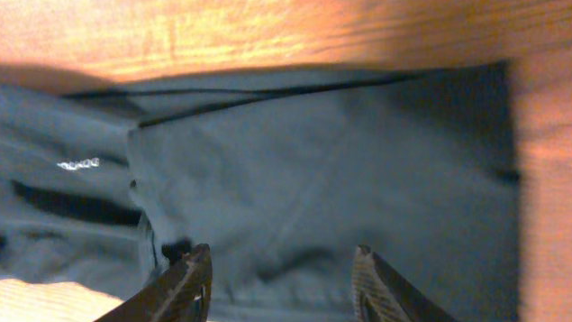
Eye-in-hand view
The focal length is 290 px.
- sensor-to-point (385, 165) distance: 17.9 cm
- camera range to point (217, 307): 19.7 cm
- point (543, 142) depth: 16.0 cm
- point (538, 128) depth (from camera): 16.0 cm
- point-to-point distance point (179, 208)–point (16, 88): 18.2 cm
